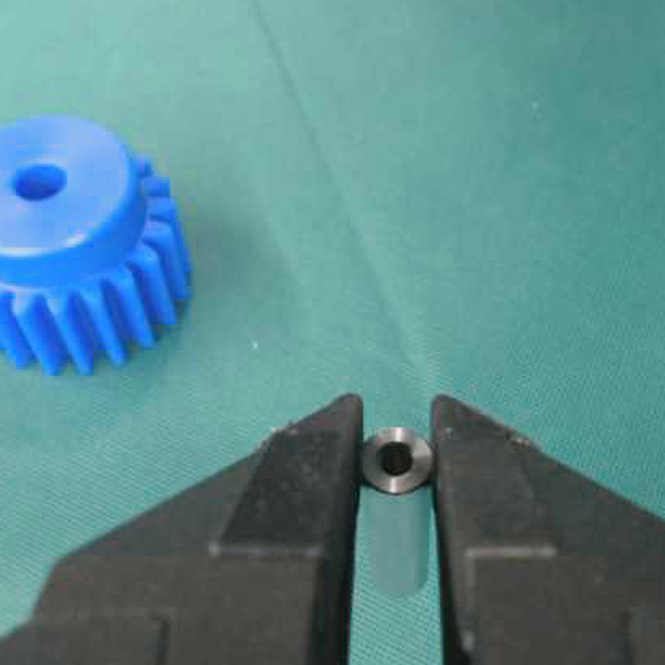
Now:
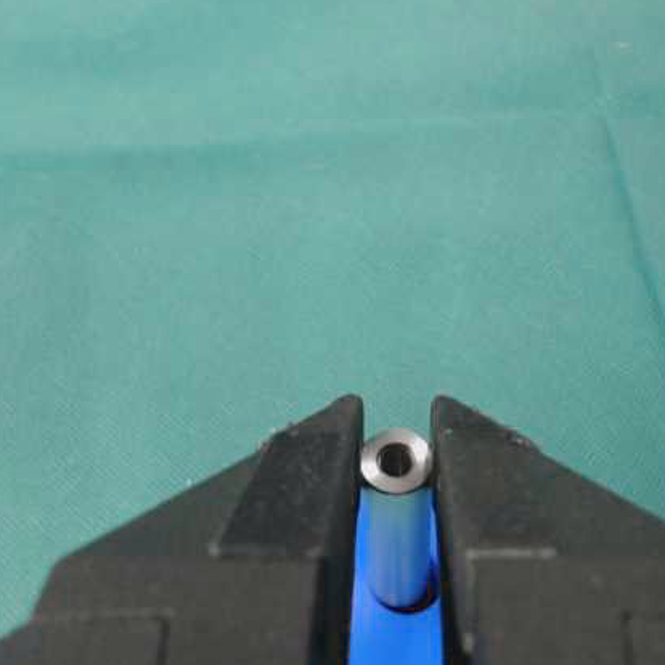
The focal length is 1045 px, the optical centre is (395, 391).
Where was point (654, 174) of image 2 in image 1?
out of view
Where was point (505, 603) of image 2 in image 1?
on the gripper
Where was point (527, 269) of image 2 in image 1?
[172, 31]
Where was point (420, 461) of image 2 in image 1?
moved
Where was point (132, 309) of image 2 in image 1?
out of view
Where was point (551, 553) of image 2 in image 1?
on the gripper
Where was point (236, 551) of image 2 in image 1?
on the gripper
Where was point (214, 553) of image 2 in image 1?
on the gripper
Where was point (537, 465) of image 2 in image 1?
on the gripper
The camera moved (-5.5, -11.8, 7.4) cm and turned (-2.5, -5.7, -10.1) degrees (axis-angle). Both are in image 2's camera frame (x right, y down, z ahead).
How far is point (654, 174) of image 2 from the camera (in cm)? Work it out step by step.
Same point in image 1: out of view, so can't triangulate
Depth by eye ≈ 31.1 cm
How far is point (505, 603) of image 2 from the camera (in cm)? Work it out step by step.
Same point in image 1: it moves with the camera, so can't triangulate
Depth by eye ≈ 9.2 cm
